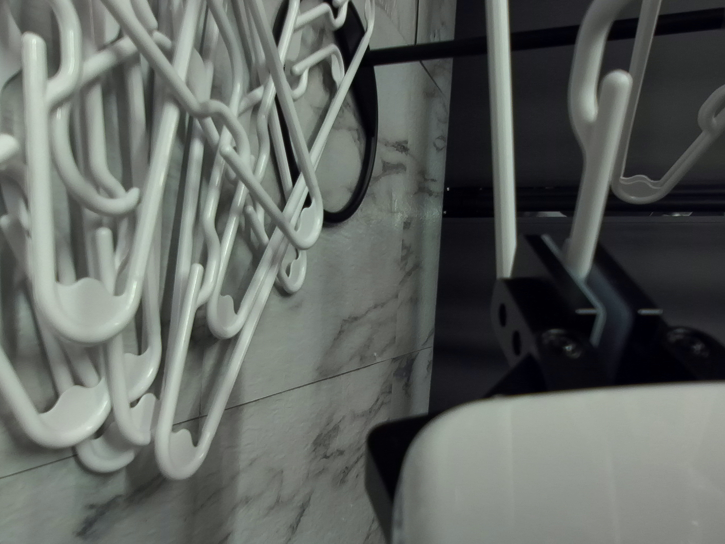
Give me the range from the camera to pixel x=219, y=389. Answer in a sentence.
It's 26.1 centimetres away.
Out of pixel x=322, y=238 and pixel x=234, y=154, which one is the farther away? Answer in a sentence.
Pixel x=322, y=238 is further away.
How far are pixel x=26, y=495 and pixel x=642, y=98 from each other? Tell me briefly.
Around 80.2 centimetres.
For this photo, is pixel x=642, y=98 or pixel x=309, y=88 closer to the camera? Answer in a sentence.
Pixel x=309, y=88 is closer to the camera.
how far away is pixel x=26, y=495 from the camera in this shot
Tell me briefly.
Around 17.3 centimetres.
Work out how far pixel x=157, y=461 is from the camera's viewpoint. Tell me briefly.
Roughly 20.9 centimetres.
